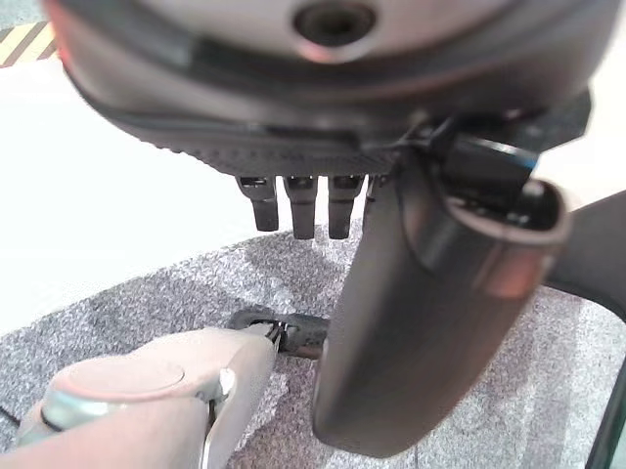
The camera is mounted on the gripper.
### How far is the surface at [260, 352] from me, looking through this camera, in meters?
0.285 meters from the camera.

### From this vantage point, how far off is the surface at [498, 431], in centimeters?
Looks like 52.7 centimeters.

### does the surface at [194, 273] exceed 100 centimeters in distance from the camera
no

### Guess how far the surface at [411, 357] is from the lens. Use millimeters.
I'd say 59 millimeters.

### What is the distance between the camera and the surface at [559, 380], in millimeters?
About 557 millimeters from the camera.

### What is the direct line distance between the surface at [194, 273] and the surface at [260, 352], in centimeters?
Estimated: 24.1 centimeters.

